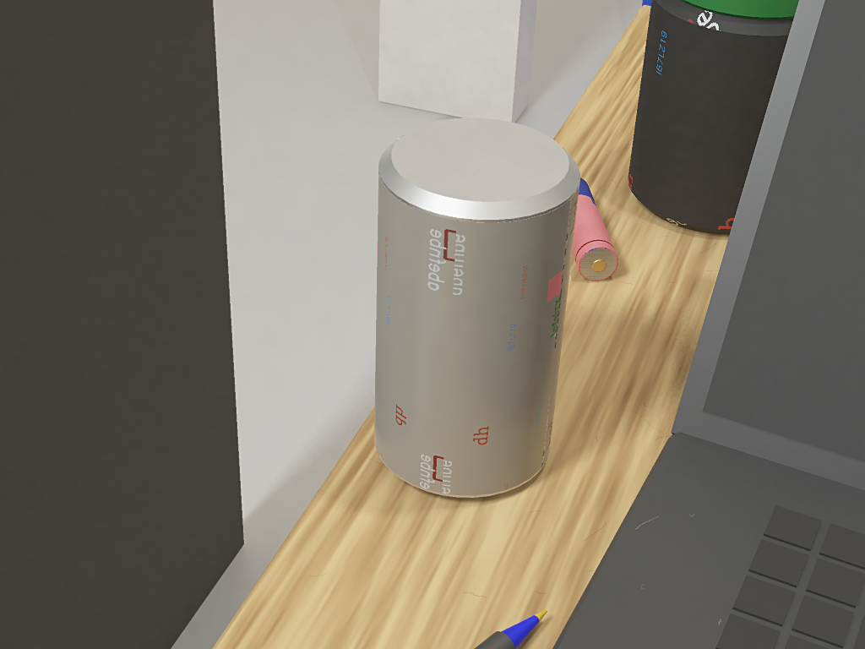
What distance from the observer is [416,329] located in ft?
1.48

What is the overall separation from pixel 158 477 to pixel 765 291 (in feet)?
2.35

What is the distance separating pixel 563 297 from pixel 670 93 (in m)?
0.20

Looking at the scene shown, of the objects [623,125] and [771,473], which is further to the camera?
[623,125]

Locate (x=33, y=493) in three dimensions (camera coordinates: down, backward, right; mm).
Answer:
(115, -933, -272)

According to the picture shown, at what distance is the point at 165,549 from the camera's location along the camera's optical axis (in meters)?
1.16

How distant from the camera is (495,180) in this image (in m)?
0.43

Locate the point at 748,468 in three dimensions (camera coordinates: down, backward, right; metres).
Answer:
(0.052, -0.492, 0.113)

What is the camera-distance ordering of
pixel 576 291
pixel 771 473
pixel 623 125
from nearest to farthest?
pixel 771 473
pixel 576 291
pixel 623 125

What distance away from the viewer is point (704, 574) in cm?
44.8

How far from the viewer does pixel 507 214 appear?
42.2 centimetres

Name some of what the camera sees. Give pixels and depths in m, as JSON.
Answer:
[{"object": "can", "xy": [470, 302], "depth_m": 0.438}]

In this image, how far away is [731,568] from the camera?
0.45m

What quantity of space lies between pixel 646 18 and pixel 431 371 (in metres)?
0.48

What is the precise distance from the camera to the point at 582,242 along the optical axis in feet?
2.00

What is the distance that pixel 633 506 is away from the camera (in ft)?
1.56

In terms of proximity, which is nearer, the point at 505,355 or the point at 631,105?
the point at 505,355

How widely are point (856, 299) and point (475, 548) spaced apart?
0.16 meters
